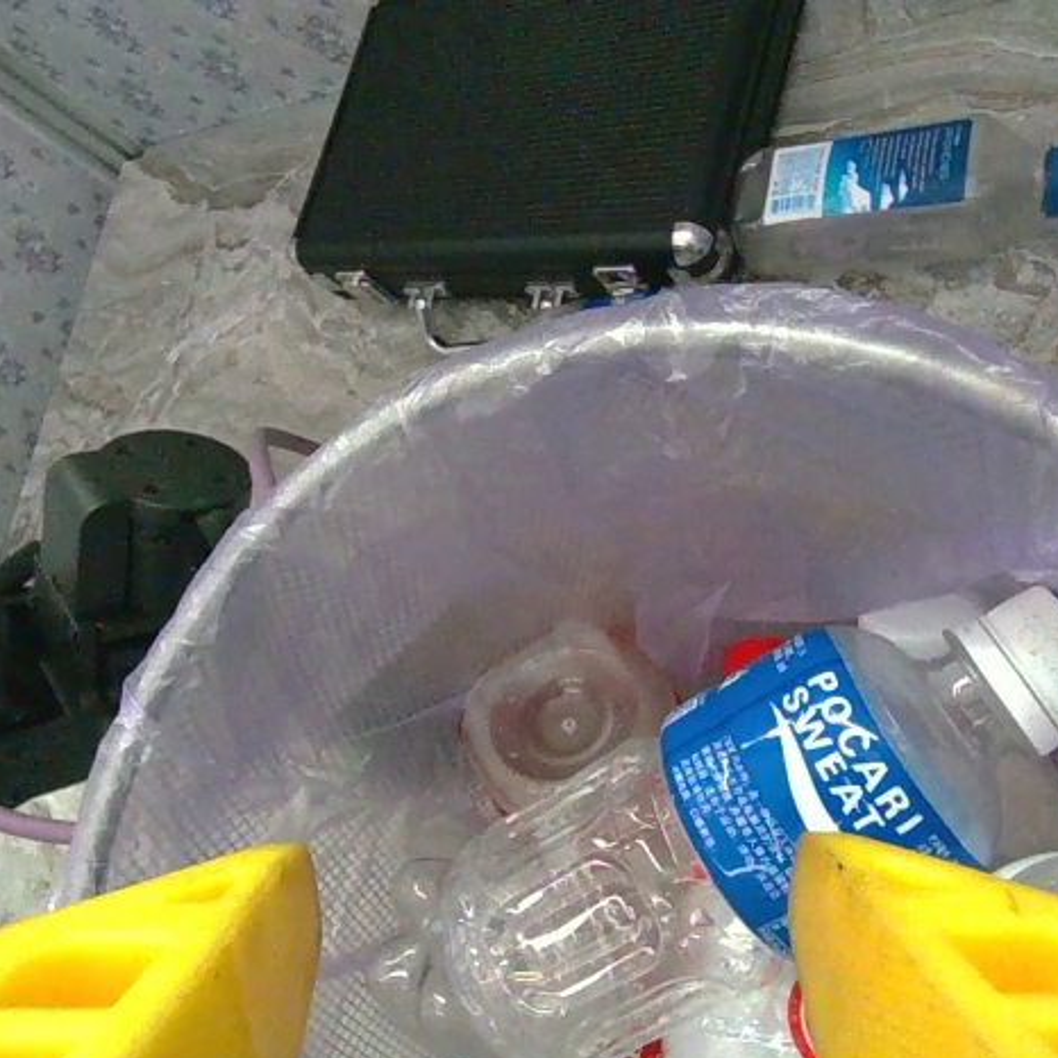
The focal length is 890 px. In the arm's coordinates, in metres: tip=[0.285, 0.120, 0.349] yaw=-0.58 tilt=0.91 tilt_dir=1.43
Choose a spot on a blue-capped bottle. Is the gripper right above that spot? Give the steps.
Blue-capped bottle: pixel (907, 182)
Going straight down, the gripper lands at: (934, 872)
Offset right in the image ≈ 0.042 m, after correcting for the viewing angle (in raw pixels, the point is left of the landing spot)
Offset up in the image ≈ 0.290 m
Image right, in the arm's axes = (cos(yaw), sin(yaw)) = (cos(-0.58), sin(-0.58)) = (0.836, -0.548)
Image up, in the arm's axes = (-sin(yaw), cos(yaw)) = (0.548, 0.836)
Move = offset right × image right + offset up × image up = 0.042 × (0.836, -0.548) + 0.290 × (0.548, 0.836) = (0.194, 0.219) m
New position = tip + move = (0.285, 0.120) + (0.194, 0.219) = (0.479, 0.339) m
Length of the move = √(0.194² + 0.219²) = 0.293 m
Lined up (within 0.02 m)? 0.293 ≥ 0.02, so no
